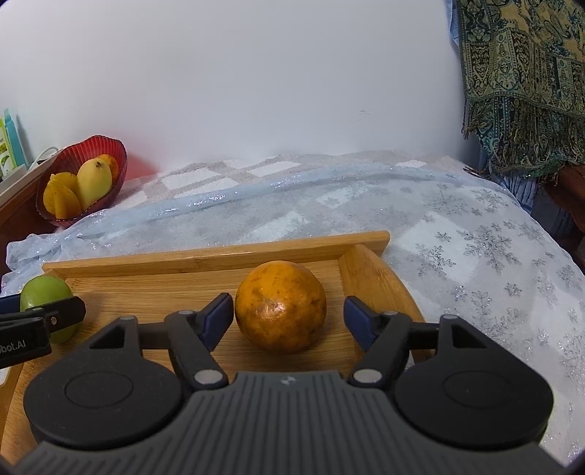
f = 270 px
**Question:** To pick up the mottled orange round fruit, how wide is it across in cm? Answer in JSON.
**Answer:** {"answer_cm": 5.1}

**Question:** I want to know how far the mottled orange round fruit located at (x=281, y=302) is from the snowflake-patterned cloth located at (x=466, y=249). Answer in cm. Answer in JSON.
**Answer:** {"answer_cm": 19.8}

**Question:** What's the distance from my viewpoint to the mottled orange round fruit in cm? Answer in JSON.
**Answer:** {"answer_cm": 13.4}

